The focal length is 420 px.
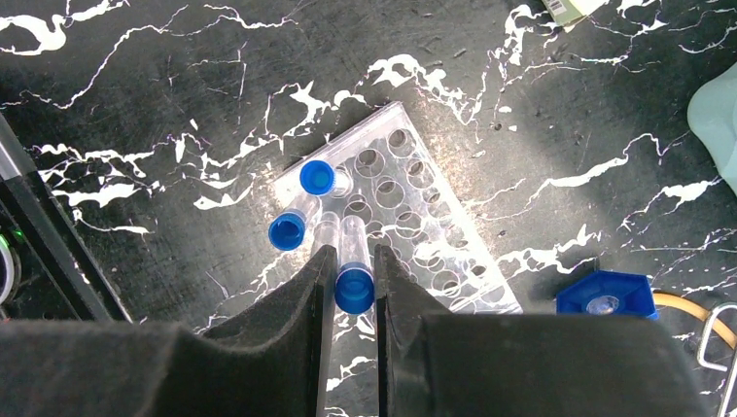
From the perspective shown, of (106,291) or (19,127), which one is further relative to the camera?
(106,291)

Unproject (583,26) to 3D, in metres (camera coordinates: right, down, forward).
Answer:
(0.119, -0.101, 0.229)

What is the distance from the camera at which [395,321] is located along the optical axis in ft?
0.258

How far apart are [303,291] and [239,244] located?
164mm

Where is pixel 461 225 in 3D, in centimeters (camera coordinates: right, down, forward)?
(5.5, 1.0, 25.0)

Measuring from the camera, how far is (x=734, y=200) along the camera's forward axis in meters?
0.256

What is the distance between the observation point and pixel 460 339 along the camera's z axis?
0.033m

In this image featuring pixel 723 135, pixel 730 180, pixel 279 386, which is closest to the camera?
pixel 279 386

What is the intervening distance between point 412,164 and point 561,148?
89 millimetres

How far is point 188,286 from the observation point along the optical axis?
25.5 cm

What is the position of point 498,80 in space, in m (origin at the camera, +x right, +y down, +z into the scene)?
(0.073, -0.072, 0.234)

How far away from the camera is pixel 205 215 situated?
245mm

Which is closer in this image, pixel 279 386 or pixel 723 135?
pixel 279 386

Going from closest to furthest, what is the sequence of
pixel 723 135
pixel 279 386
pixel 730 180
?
pixel 279 386
pixel 723 135
pixel 730 180

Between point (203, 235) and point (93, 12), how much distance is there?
13.0 centimetres

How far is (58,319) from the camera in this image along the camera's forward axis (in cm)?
25.4

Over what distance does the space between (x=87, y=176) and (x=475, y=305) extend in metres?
0.239

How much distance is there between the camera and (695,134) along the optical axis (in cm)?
23.6

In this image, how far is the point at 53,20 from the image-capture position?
21.8cm

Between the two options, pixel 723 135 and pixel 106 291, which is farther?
pixel 106 291

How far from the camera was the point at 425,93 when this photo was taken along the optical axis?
0.234m

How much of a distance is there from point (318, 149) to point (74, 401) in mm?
214

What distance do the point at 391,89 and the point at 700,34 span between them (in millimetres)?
178
